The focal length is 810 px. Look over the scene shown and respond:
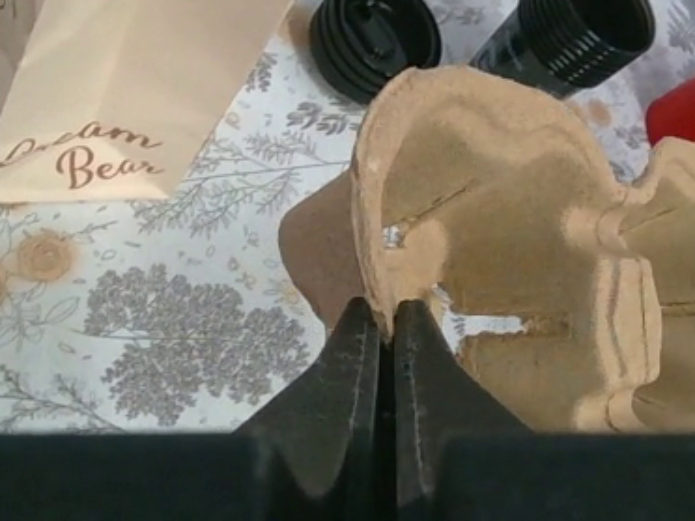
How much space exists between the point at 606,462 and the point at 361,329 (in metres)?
0.091

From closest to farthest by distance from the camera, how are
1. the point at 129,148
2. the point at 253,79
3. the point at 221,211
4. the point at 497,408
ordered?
the point at 497,408
the point at 129,148
the point at 221,211
the point at 253,79

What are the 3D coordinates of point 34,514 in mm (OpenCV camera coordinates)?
(-13, 10, 34)

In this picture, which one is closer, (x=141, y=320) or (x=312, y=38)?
(x=141, y=320)

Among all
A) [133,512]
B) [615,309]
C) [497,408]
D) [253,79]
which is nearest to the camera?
[133,512]

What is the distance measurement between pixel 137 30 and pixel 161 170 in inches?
4.65

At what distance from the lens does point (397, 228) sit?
0.608ft

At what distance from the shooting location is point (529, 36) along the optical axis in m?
0.553

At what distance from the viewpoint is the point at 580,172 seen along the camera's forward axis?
187 mm

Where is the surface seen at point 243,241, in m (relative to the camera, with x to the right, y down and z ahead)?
(-0.063, -0.012, 0.505)

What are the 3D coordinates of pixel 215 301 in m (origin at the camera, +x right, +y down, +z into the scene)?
(-0.076, 0.023, 0.483)

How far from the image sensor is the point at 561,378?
0.194 meters

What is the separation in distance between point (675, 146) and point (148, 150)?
0.982 ft

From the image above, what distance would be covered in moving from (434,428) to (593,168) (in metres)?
0.121

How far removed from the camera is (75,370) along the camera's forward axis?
43.4cm

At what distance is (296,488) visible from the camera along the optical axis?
43 millimetres

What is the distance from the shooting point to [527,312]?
202mm

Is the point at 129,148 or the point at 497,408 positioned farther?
the point at 129,148

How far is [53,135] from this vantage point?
40.7cm

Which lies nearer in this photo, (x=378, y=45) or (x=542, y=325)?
(x=542, y=325)

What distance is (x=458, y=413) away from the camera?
0.298ft

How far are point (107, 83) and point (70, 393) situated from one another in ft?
0.526

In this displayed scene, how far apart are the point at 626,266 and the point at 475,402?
0.381 ft
